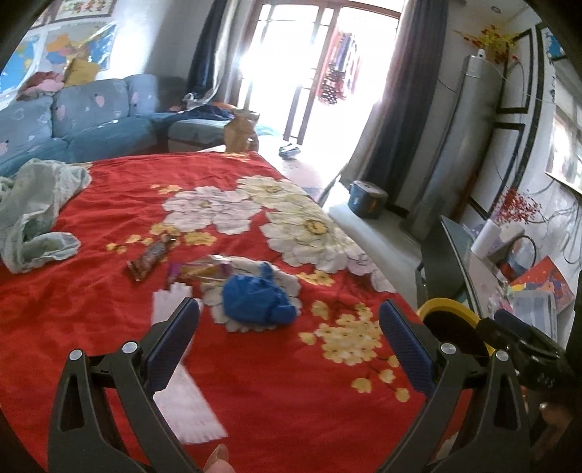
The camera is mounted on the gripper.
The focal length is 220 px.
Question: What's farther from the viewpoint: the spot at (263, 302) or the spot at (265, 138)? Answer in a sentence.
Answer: I'd go with the spot at (265, 138).

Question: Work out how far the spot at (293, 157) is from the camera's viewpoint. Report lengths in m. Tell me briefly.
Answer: Approximately 1.30 m.

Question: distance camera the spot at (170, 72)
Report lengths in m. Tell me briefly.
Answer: About 2.13 m.

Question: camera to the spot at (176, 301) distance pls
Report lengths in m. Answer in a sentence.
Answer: The spot at (176, 301) sits about 0.17 m away.

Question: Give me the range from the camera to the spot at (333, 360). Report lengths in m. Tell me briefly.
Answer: Looks like 0.19 m.

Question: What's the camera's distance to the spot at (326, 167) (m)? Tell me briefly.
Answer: Around 1.32 m.

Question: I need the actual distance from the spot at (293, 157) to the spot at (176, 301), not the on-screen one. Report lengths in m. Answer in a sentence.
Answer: It comes to 1.26 m.

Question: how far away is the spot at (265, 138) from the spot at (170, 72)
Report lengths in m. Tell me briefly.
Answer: ~2.20 m

